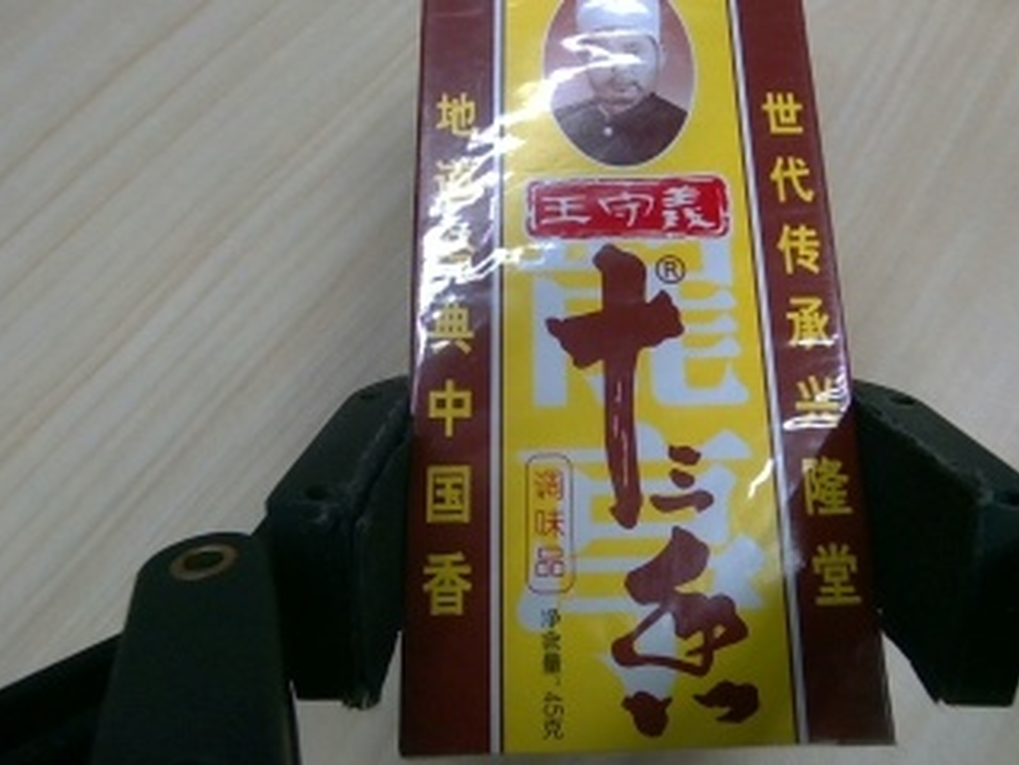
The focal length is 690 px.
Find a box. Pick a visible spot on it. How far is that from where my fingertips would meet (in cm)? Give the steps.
Where the fingertips would meet: pixel (626, 428), depth ≈ 11.4 cm
Box: pixel (644, 613), depth ≈ 7.5 cm
Ahead = object depth - fingertip depth = 7.5 - 11.4 = -3.9 cm
Right of the fingertips ≈ -0.1 cm
Down from the fingertips ≈ 1.7 cm
Total distance = sqrt(ahead^2 + right^2 + down^2) = sqrt((-3.9)^2 + (-0.1)^2 + 1.7^2) = 4.3 cm
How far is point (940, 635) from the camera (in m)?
0.069
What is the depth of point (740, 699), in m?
0.073
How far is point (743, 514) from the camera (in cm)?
7.7
